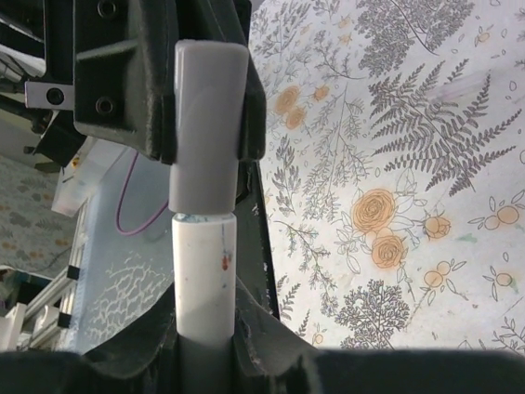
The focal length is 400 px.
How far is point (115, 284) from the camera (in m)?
0.682
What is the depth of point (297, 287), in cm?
37.1
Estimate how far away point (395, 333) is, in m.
0.286
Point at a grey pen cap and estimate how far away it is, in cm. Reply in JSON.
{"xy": [213, 62], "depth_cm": 7.2}
